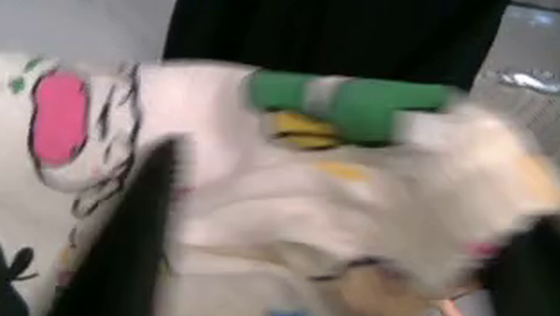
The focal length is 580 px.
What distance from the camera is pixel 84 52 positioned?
140.7 centimetres

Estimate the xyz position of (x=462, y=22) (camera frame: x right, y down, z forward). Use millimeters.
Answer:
(185, -137, 590)

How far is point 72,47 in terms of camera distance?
1.41 metres

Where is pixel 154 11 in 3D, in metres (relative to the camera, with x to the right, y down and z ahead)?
(-0.336, -0.391, 1.542)

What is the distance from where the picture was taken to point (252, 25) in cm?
77.6

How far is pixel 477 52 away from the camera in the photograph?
609 mm

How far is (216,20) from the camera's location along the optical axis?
2.678ft

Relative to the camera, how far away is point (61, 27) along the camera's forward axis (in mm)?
1424

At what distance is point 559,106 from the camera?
1245 mm

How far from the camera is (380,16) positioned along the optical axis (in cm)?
63.9

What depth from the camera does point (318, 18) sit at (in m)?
0.69
